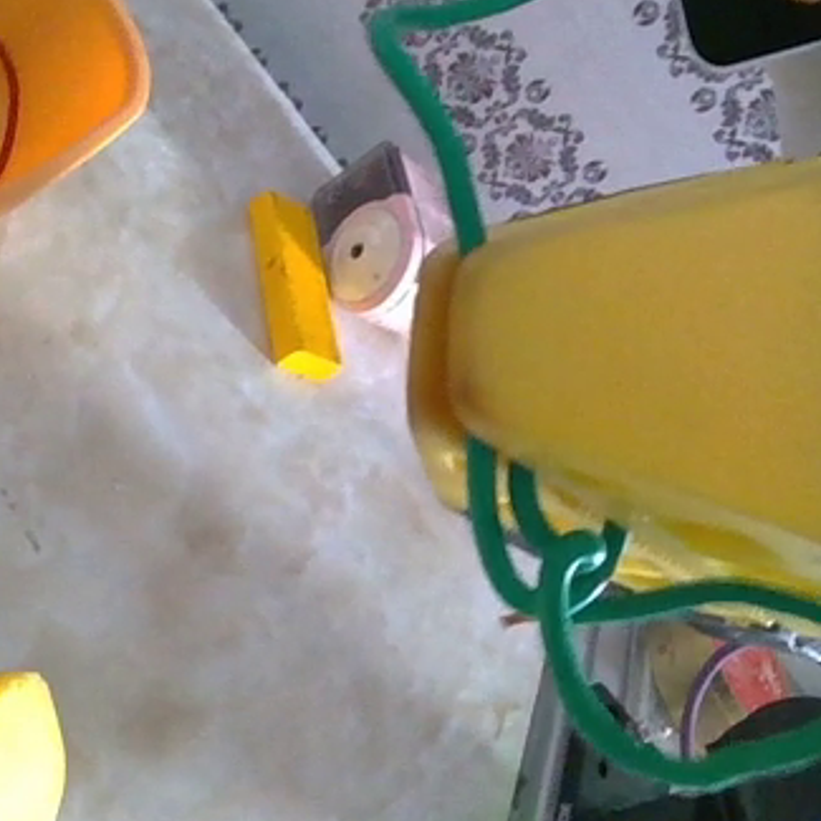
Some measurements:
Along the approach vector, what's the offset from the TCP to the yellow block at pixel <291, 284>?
34.2 cm
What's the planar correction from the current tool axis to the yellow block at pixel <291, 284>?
left: 7.6 cm, then down: 8.9 cm
